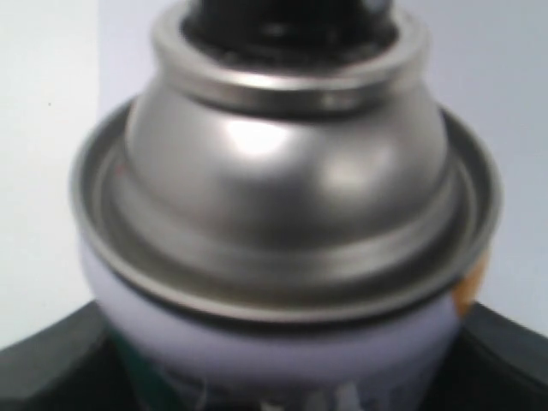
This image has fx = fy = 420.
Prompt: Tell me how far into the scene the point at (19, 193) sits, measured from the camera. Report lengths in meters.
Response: 0.226 meters.

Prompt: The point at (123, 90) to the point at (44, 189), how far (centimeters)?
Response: 7.4 centimeters.

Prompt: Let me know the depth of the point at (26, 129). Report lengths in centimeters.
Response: 21.3 centimeters.

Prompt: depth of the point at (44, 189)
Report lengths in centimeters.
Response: 22.1 centimeters.

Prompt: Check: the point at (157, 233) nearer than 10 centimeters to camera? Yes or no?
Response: No.

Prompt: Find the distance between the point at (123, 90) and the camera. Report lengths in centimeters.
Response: 19.3 centimeters.

